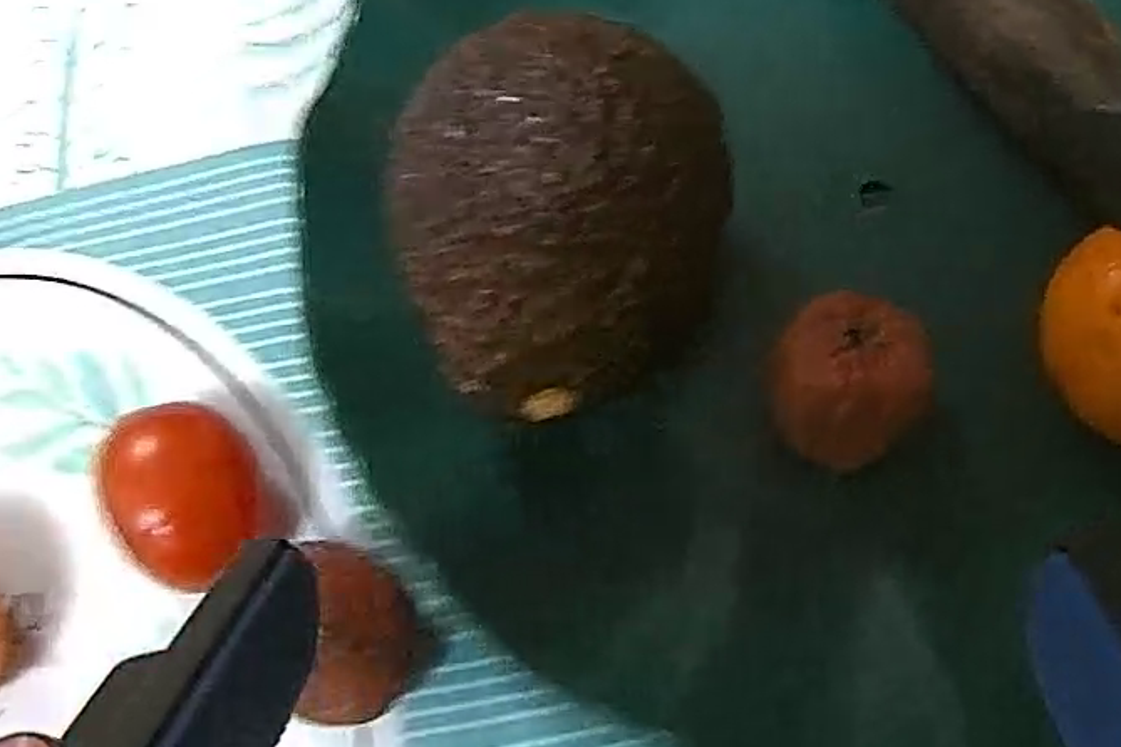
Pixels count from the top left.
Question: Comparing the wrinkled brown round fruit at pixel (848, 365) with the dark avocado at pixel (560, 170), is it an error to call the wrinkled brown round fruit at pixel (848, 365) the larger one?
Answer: yes

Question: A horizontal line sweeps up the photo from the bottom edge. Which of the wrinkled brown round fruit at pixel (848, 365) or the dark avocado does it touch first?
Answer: the wrinkled brown round fruit

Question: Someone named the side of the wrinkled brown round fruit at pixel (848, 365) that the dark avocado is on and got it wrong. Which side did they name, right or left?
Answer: right

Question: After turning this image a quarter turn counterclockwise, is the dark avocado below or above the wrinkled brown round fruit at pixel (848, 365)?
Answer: below

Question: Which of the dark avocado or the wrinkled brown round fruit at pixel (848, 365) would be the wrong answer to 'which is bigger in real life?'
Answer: the wrinkled brown round fruit

